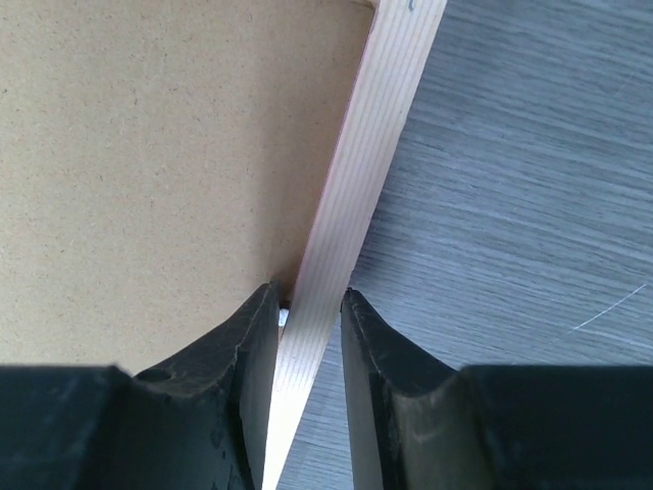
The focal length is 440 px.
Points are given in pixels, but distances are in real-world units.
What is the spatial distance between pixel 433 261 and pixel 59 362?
15.5 cm

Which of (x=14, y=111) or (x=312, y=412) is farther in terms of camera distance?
(x=312, y=412)

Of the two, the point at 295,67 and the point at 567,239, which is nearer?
the point at 295,67

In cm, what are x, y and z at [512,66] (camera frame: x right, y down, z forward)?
(5.3, -5.1, 12.7)

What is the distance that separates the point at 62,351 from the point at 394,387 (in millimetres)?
163

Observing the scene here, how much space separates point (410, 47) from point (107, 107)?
91 mm

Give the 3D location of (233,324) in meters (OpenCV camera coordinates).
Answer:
(-0.023, 0.019, 0.106)

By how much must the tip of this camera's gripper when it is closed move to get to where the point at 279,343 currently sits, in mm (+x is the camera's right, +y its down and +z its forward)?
(-10, 16, 1)

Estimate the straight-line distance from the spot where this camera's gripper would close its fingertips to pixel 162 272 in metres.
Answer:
0.054

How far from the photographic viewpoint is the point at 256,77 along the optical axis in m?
0.126

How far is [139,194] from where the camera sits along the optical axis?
0.473 feet

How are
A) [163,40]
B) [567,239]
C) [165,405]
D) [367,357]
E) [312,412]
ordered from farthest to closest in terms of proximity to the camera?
1. [312,412]
2. [567,239]
3. [163,40]
4. [367,357]
5. [165,405]

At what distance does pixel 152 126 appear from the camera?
0.133 metres

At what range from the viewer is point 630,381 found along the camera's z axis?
34mm

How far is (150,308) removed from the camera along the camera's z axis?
0.166 metres

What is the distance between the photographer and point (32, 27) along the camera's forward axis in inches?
4.82

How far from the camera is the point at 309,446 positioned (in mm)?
194

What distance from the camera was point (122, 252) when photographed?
0.510ft

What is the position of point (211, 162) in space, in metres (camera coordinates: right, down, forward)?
(-0.036, -0.026, 0.138)

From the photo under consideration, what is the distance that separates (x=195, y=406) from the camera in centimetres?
4.9

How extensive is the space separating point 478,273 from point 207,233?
95mm

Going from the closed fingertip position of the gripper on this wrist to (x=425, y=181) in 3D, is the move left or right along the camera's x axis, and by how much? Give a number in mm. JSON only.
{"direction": "right", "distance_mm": 38}

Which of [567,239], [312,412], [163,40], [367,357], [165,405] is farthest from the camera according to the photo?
[312,412]

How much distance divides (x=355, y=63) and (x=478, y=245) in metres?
0.072

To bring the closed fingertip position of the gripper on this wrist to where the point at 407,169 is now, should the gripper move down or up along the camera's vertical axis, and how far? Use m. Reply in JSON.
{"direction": "up", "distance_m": 0.041}
